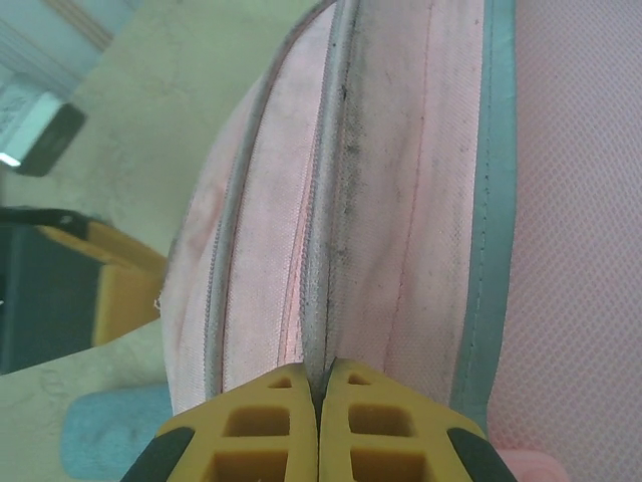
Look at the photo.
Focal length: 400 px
The depth gap between point [333, 138] and the farther point [570, 394] is 3.0 centimetres.
From where the picture was taken, point [553, 94] is about 14.1 centimetres away.
Between point [368, 150] and point [381, 430], the distance is 6.4 centimetres.
